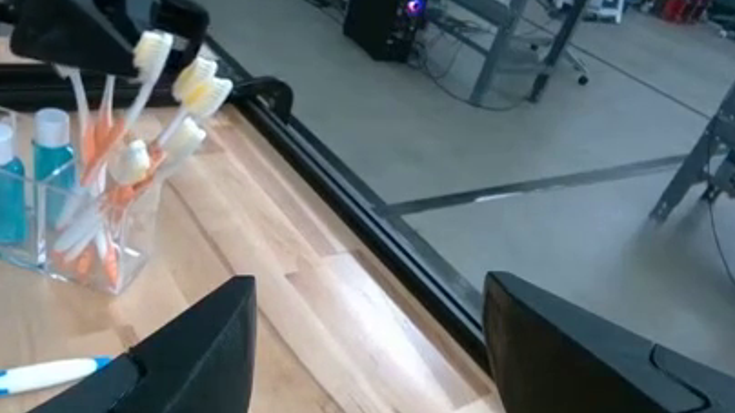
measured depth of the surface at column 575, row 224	102.9 in
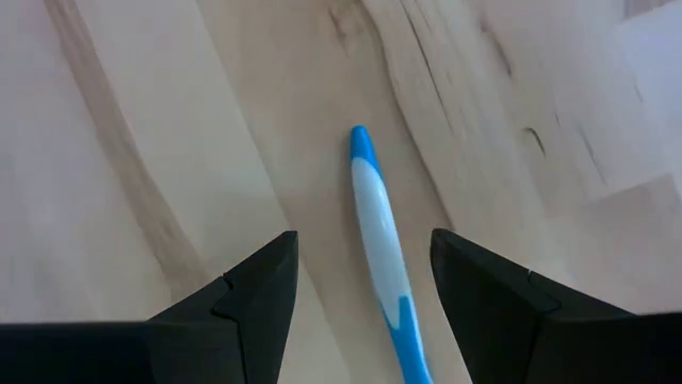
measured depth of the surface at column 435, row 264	4.5 in
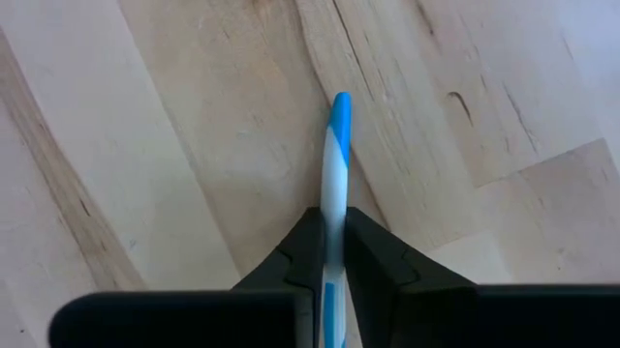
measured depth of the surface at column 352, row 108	3.7 in
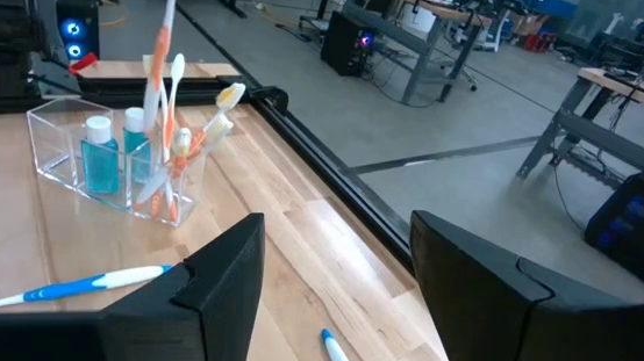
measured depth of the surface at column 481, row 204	93.5 in
